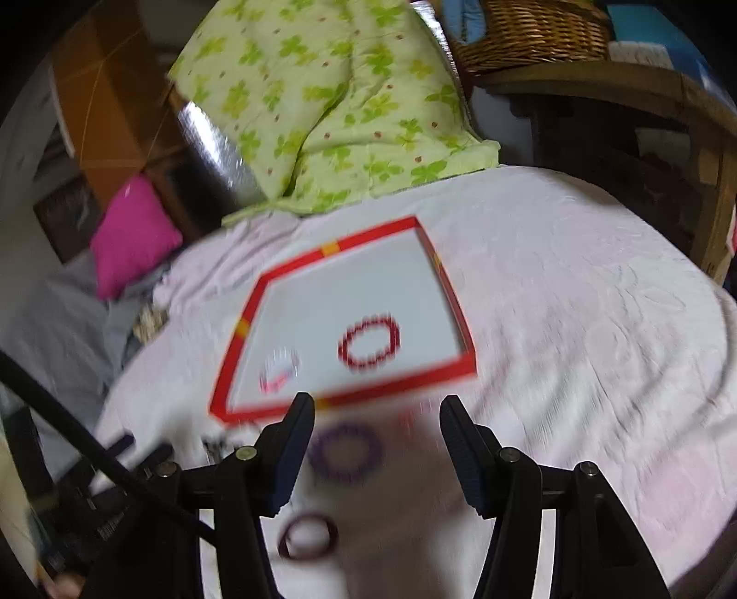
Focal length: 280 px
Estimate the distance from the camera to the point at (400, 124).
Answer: 65.9 cm
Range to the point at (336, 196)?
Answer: 68.5 cm
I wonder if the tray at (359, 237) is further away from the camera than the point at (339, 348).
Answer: yep
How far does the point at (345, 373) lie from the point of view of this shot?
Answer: 26.3 cm
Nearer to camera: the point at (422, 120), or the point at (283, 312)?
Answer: the point at (283, 312)
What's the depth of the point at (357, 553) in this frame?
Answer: 14.8 cm
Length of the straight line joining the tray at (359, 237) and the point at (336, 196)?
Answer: 35.0 cm
